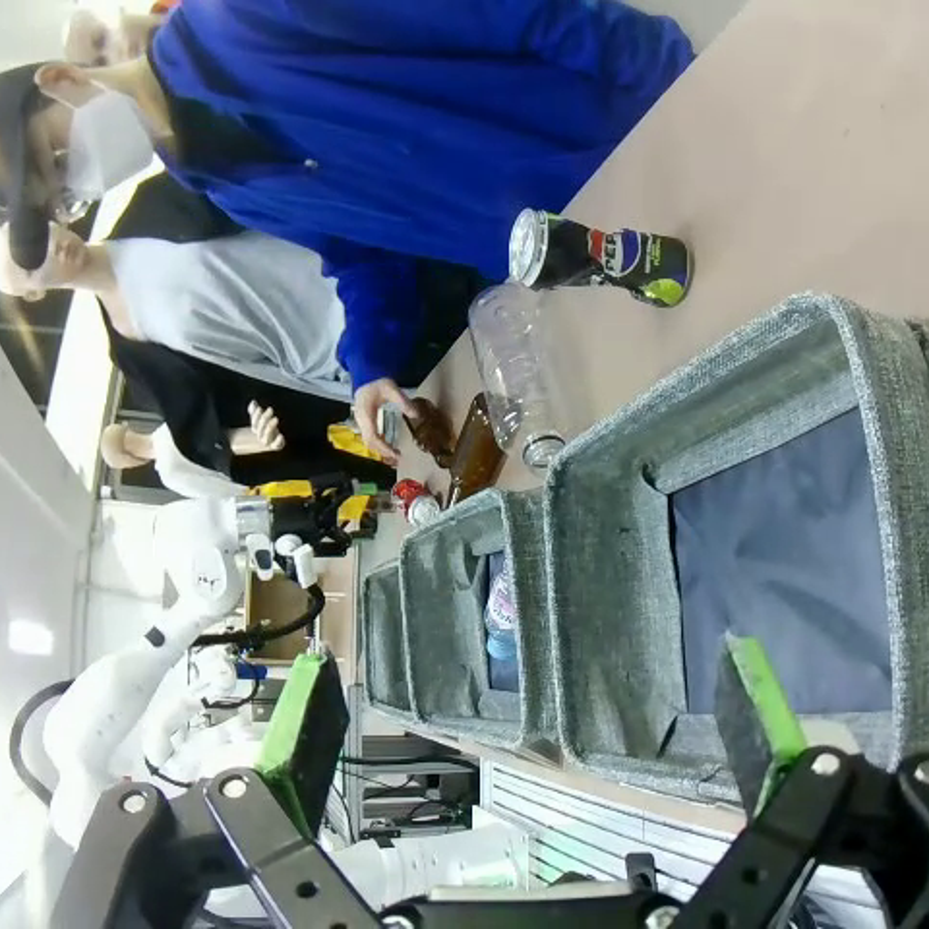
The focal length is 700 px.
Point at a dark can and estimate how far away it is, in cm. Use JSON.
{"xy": [554, 250], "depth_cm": 46.8}
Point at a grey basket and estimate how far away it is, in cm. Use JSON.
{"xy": [821, 359], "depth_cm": 34.0}
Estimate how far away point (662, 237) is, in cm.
50.4
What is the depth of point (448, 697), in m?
0.79
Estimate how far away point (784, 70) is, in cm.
40.9
